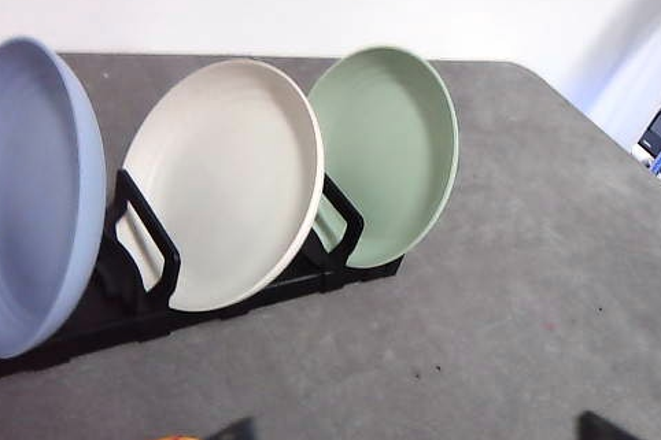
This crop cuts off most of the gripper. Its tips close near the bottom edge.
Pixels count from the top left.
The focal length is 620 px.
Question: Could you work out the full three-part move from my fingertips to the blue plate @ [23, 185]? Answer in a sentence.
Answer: I'd say 27.1 cm left, 0.1 cm up and 31.9 cm forward.

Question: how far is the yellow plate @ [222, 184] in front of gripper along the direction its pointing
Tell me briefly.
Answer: Approximately 39.3 cm.

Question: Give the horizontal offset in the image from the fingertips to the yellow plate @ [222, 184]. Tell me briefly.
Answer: Just about 15.7 cm left.

